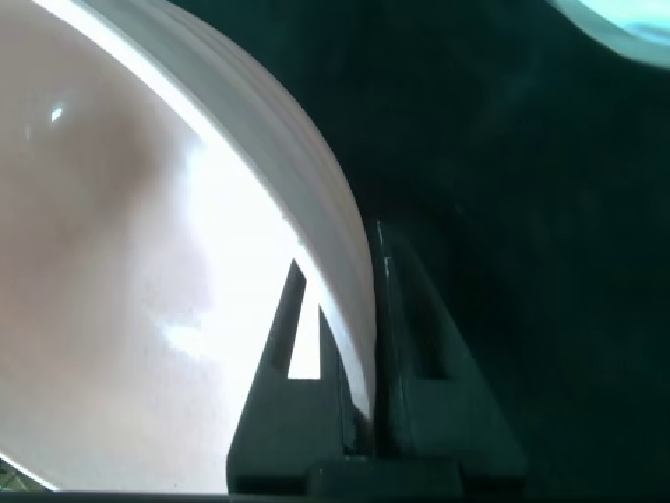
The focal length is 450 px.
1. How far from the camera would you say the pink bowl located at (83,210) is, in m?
0.168 m
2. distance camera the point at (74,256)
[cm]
17.0 cm
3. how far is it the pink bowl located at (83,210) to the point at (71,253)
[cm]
1.7 cm
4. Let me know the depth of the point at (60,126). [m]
0.152 m
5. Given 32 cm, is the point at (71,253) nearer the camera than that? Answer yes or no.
yes
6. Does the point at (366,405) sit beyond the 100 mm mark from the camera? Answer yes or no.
no
